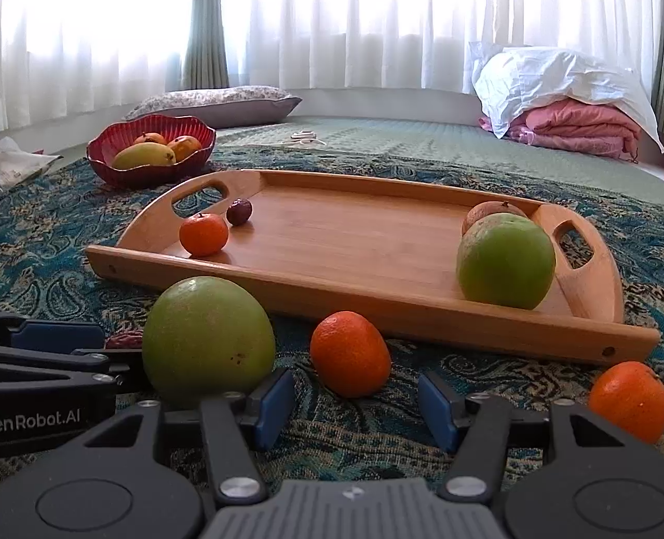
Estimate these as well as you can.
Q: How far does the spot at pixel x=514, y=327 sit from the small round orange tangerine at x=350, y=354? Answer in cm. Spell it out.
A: nine centimetres
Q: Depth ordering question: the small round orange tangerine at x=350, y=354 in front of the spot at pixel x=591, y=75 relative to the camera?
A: yep
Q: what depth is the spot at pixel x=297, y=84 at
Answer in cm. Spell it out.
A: one hundred seventy centimetres
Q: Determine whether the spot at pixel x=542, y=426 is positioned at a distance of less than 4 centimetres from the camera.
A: nope
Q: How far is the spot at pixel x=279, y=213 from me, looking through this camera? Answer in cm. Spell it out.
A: thirty-six centimetres
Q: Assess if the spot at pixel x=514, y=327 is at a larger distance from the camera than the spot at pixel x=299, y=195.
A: nope
